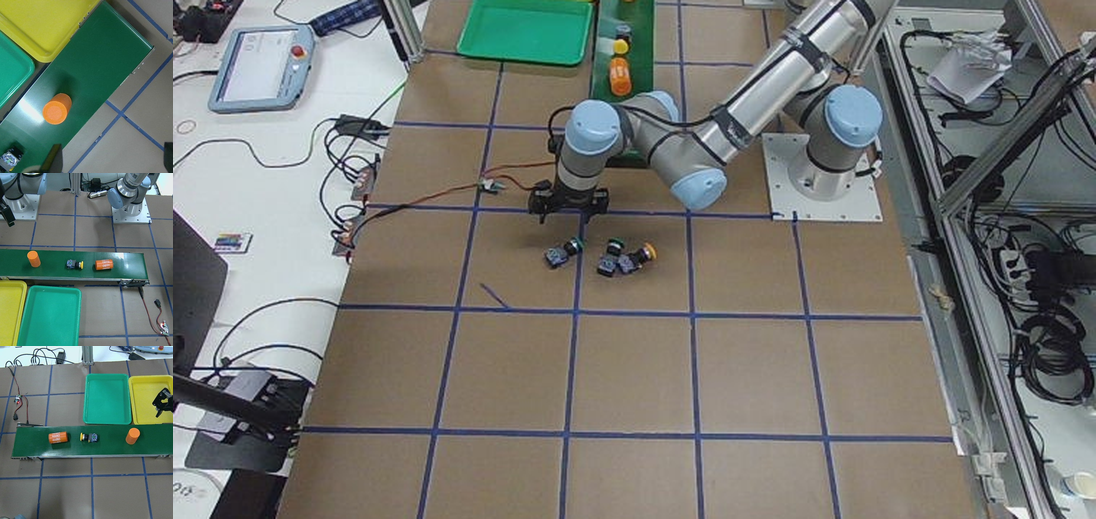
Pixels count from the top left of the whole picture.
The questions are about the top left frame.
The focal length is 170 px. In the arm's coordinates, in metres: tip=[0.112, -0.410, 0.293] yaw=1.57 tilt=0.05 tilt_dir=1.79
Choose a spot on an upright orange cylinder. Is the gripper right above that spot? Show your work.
Upright orange cylinder: at (56, 108)
Going straight down, the gripper lands at: (100, 103)
Gap right in the image ≈ -0.086 m
Gap up in the image ≈ 0.004 m
Image right, in the arm's axes = (cos(yaw), sin(yaw)) = (cos(1.57), sin(1.57)) = (0.001, 1.000)
Image up, in the arm's axes = (-sin(yaw), cos(yaw)) = (-1.000, 0.001)
Move = gap right · image right + gap up · image up = -0.086 · (0.001, 1.000) + 0.004 · (-1.000, 0.001) = (-0.004, -0.086) m
New position = tip + move = (0.112, -0.410) + (-0.004, -0.086) = (0.108, -0.496) m
Length of the move = √((-0.004)² + (-0.086)²) = 0.086 m
Lined up (within 0.02 m)? 0.086 ≥ 0.02, so no
